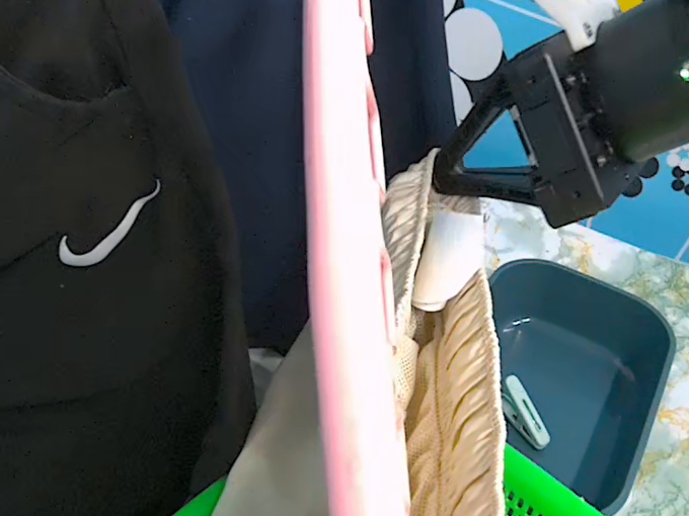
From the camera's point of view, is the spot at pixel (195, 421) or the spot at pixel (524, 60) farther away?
spot at pixel (195, 421)
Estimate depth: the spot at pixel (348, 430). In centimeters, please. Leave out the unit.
8.3
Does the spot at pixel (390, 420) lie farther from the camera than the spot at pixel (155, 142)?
No.
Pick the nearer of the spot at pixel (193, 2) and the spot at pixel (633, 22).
spot at pixel (633, 22)
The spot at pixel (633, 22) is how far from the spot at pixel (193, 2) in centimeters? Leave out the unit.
22.2
